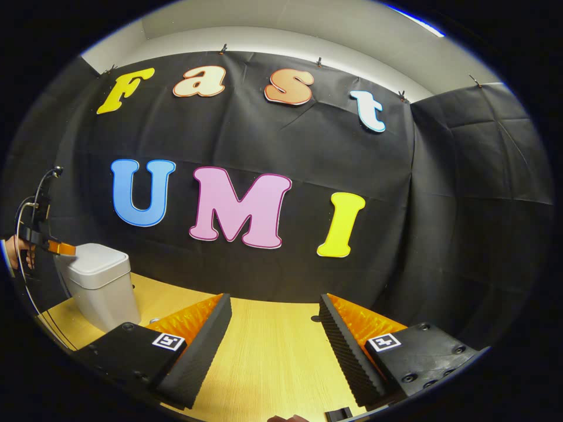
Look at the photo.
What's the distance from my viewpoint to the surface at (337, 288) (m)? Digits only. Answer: 0.845
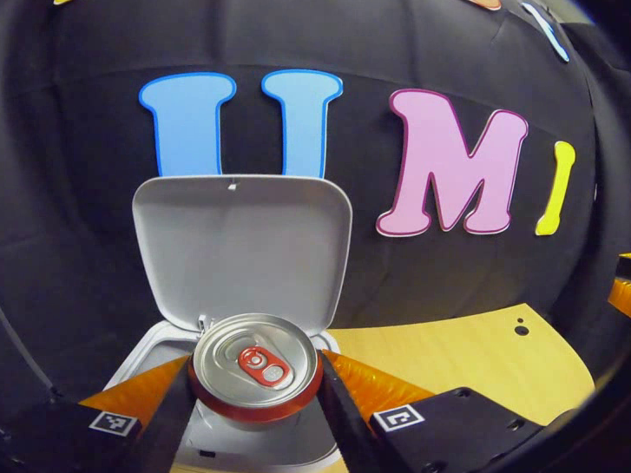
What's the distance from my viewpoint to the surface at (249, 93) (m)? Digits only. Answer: 0.365
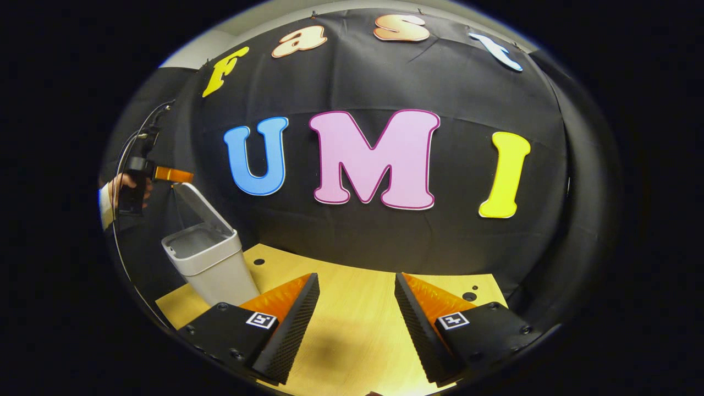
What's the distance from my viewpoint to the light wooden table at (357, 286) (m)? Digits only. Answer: 0.603
